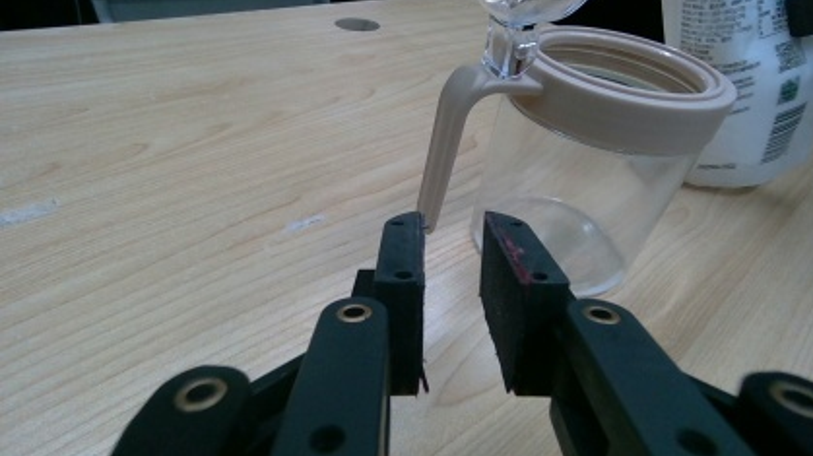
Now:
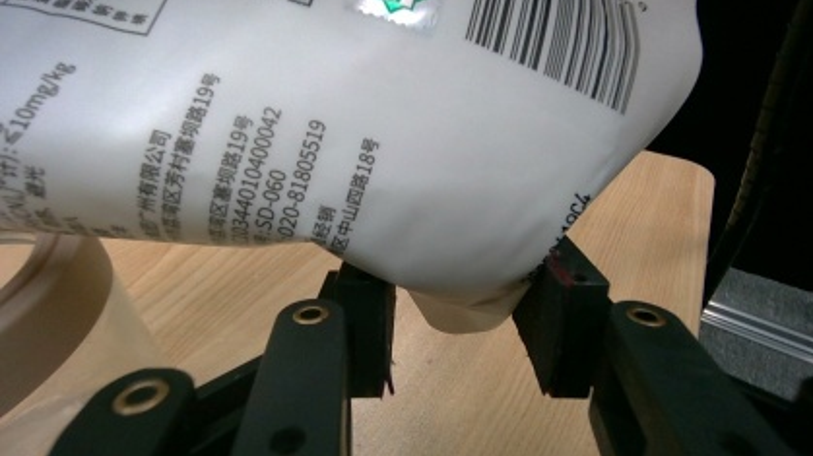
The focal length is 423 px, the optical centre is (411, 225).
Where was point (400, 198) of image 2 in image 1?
out of view
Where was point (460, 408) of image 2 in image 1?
[797, 272]
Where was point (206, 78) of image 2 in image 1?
out of view
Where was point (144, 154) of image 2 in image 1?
out of view
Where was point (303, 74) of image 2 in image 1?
out of view
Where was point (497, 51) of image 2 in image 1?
out of view
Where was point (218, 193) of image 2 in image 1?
out of view
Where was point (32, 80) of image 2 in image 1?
out of view
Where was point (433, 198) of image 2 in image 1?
out of view
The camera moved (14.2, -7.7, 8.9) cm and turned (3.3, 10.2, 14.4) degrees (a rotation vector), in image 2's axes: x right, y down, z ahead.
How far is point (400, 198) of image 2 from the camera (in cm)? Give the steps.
In image 1: out of view, so can't triangulate
Estimated depth ≈ 6.3 cm
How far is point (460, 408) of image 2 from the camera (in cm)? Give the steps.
In image 1: (797, 272)
Lens distortion: small
Corrected for the turn = (797, 272) rotated by (-3.3, -10.2, -14.4) degrees = (681, 212)
Parallax in x = 681 - 460 = 221 px
Pixels from centre = 681 - 411 = 270 px
Depth = (focal length × move right - pixels from centre × move ahead) / parallax = (423 × 14.2 - 270 × 8.9) / 221 = (6006.6 - 2403) / 221 = 3603.6 / 221 = 16.3 cm
